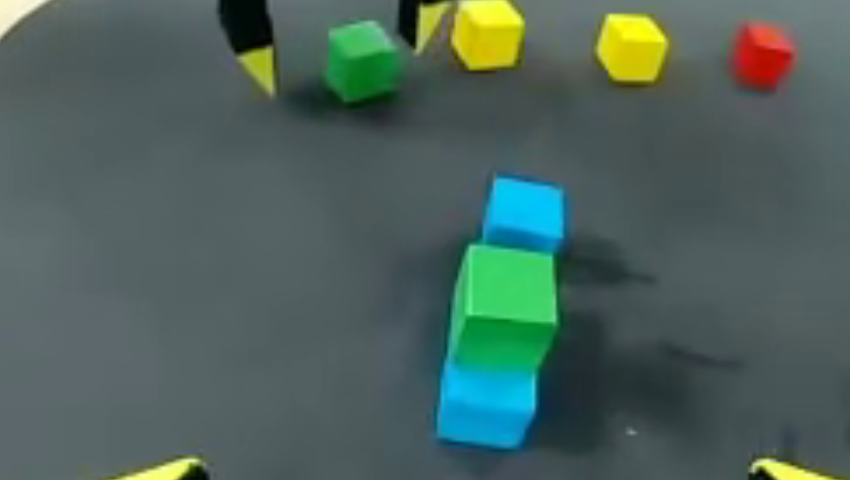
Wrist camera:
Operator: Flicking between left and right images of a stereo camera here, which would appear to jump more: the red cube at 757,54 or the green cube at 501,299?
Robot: the green cube
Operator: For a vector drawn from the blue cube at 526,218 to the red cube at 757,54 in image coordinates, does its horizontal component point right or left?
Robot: right
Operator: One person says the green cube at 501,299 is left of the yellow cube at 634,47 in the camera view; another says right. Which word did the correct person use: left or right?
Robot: left
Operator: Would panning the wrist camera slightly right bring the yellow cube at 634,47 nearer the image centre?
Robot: yes
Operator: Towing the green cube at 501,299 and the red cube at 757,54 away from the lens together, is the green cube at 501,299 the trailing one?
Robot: yes
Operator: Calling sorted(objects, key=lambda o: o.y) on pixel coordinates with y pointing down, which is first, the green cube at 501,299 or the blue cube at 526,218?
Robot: the blue cube
